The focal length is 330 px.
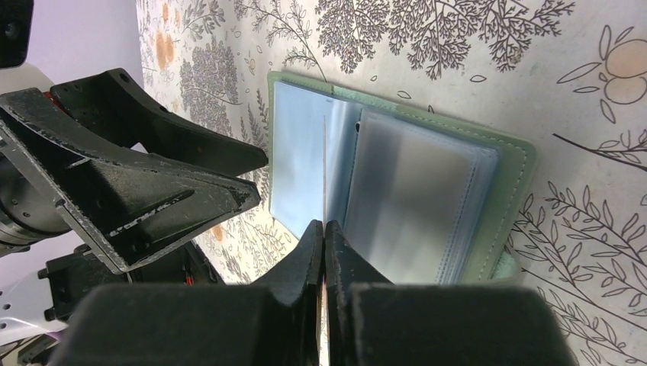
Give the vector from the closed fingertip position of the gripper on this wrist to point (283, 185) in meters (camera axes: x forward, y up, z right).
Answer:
(0.067, 0.019, -0.027)

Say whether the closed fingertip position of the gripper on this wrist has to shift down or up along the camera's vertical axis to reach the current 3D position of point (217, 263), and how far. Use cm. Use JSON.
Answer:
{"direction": "down", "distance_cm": 7.1}

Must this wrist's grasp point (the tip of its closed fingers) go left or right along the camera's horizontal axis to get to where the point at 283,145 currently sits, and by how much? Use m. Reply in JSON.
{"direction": "left", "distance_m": 0.026}

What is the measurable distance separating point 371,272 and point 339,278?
0.011 m

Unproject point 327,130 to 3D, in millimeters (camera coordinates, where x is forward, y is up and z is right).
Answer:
(172, 29, 1)

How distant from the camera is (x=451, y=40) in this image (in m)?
0.122

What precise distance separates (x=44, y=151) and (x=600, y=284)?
0.225m

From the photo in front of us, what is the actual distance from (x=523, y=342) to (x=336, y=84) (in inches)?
6.33

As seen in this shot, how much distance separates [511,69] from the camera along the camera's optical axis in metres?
0.108

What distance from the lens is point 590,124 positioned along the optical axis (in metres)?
0.095

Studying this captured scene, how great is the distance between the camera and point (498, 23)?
0.357 feet

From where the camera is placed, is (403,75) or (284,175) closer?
(403,75)

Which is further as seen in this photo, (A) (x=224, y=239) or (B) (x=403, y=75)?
(A) (x=224, y=239)

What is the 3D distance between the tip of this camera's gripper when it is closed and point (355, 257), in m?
0.052

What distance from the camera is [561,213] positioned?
0.104m

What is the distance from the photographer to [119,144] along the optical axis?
0.699 feet

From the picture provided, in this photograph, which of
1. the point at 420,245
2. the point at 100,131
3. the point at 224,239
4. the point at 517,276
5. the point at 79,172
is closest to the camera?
the point at 517,276

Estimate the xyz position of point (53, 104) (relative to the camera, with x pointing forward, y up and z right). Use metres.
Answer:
(0.157, 0.040, -0.132)

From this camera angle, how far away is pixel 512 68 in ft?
0.354

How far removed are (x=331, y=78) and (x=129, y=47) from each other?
1.860ft

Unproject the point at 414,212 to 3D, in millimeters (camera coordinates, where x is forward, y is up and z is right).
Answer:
(137, -11, 36)

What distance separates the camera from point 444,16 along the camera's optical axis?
0.403 feet

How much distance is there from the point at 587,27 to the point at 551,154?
37 millimetres

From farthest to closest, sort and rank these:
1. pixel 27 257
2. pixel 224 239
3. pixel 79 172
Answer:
pixel 27 257 > pixel 224 239 > pixel 79 172

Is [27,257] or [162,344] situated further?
[27,257]

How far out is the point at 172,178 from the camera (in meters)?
0.174

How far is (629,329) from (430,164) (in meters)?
0.077
